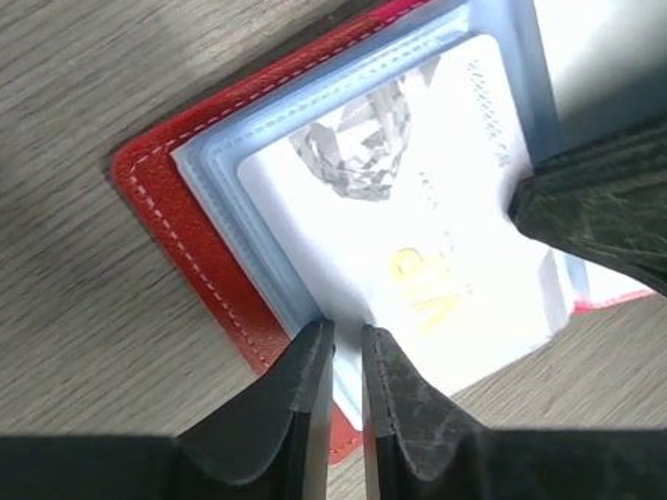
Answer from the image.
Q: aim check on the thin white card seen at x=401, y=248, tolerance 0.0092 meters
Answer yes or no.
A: No
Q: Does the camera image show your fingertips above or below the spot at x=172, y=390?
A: Above
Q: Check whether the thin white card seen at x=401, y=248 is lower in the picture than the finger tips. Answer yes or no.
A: No
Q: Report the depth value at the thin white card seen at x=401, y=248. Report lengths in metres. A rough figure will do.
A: 0.14 meters
